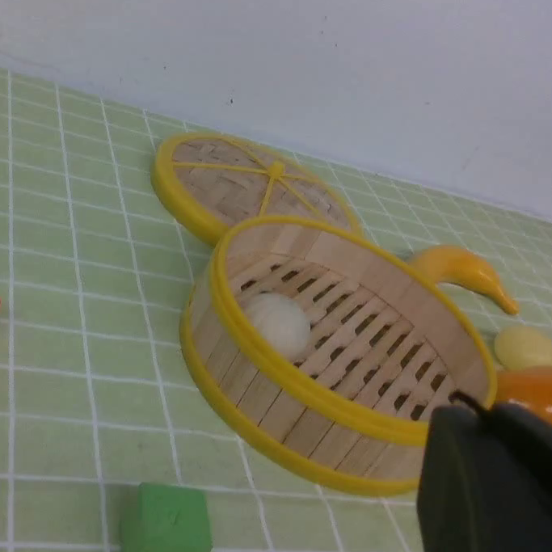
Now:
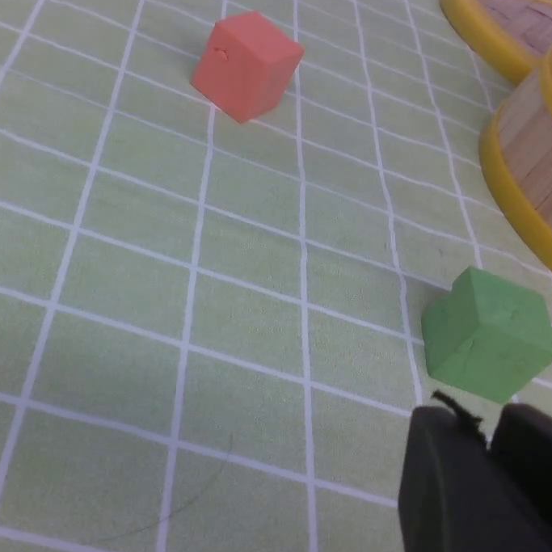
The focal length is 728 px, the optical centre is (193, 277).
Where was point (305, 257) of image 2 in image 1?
[12, 495]
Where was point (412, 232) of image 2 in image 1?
[114, 435]
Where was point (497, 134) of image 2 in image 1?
[188, 318]
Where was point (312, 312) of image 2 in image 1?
[17, 550]
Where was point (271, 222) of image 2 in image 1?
out of view
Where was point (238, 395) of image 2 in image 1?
out of view
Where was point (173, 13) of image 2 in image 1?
out of view
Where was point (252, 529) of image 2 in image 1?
out of view
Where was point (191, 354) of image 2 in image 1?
out of view
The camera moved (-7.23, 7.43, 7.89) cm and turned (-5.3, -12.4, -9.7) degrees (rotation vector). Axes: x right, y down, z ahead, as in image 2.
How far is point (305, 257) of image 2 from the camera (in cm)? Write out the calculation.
In image 1: (12, 495)
Lens distortion: small
With the camera's turn undone = (12, 495) rotated by (5.3, 12.4, 9.7) degrees = (148, 399)
Disparity in x = 148 - 305 = -157 px
Pixels from centre = 148 - 193 = -45 px
Depth = (focal length · move right - pixels from centre · move ahead) / disparity = (728 · (-7.23) - (-45) · 7.89) / (-157) = (-5263.44 - (-355.05)) / (-157) = -4908.39 / (-157) = 31.3 cm
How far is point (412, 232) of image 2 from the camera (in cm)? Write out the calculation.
In image 1: (114, 435)
Lens distortion: small
With the camera's turn undone = (114, 435) rotated by (5.3, 12.4, 9.7) degrees = (252, 363)
Disparity in x = 252 - 412 = -160 px
Pixels from centre = 252 - 193 = 59 px
Depth = (focal length · move right - pixels from centre · move ahead) / disparity = (728 · (-7.23) - 59 · 7.89) / (-160) = (-5263.44 - 465.51) / (-160) = -5728.95 / (-160) = 35.8 cm
